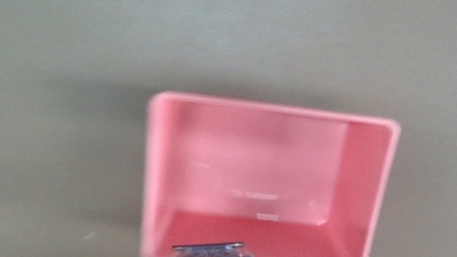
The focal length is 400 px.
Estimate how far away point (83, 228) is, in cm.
31.4
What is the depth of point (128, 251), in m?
0.321
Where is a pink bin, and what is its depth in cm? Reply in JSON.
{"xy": [285, 180], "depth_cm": 30.6}
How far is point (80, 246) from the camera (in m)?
0.318
